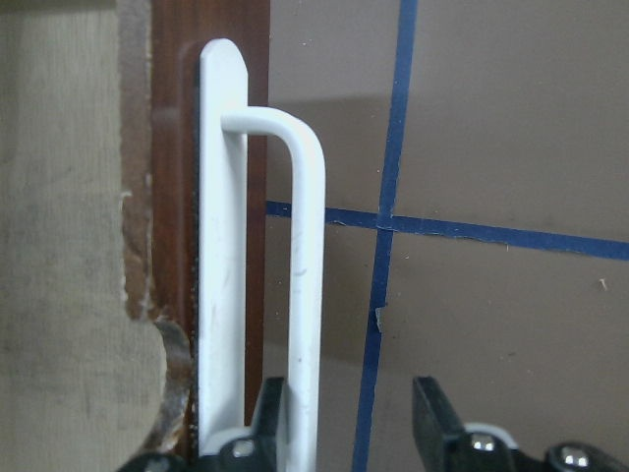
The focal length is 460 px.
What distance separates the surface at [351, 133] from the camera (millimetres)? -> About 285 millimeters
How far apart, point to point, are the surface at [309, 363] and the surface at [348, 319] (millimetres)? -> About 156 millimeters
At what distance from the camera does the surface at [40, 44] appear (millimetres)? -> About 201 millimeters
